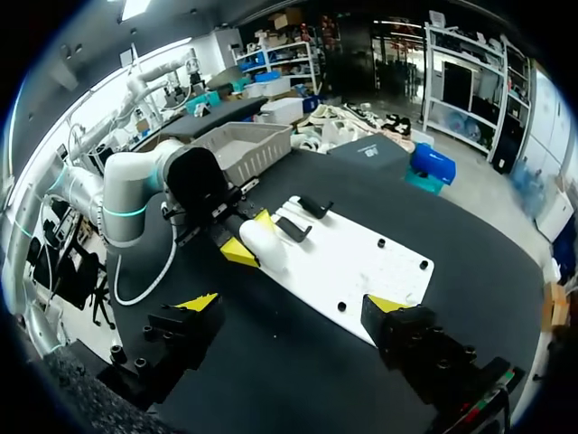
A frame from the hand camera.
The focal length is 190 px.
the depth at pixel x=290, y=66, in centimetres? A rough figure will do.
279 cm
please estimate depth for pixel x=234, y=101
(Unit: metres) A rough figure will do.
1.45 m
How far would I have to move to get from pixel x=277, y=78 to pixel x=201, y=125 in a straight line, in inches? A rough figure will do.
70 in
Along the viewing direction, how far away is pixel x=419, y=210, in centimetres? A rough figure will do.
32 cm
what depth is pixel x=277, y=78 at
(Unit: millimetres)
2093 mm
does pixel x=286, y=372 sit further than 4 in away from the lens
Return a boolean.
true
